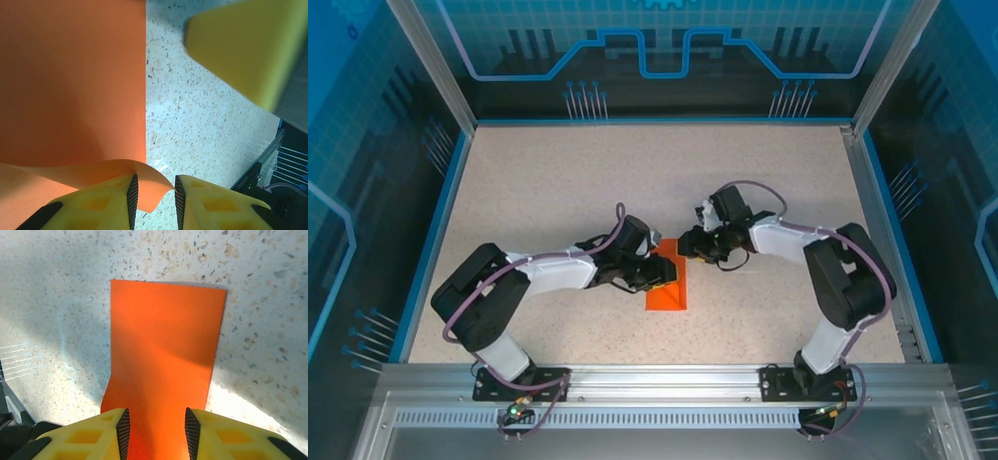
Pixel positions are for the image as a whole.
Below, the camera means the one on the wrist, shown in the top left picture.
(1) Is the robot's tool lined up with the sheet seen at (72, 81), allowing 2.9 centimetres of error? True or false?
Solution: false
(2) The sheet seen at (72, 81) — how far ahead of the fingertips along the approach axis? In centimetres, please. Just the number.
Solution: 2.3
